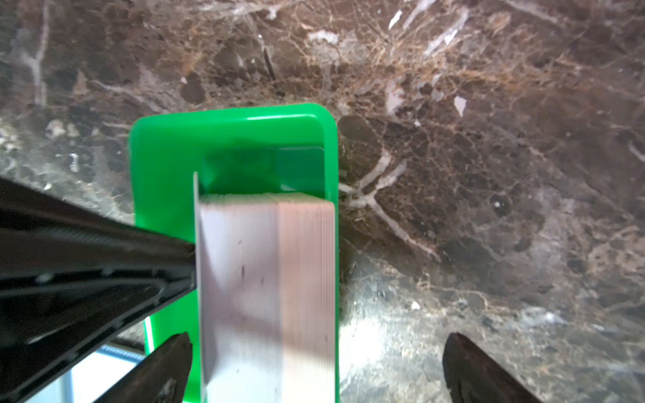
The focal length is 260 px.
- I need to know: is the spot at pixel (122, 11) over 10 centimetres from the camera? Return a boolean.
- True
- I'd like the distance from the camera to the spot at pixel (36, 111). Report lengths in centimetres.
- 17.3 centimetres, roughly.
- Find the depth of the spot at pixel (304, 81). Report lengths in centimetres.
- Maybe 13.6 centimetres.
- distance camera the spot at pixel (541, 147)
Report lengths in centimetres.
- The camera is 11.8 centimetres from the spot at pixel (541, 147).
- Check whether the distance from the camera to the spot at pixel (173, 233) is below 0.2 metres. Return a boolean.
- True
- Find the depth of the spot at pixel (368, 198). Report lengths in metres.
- Close to 0.135 metres.
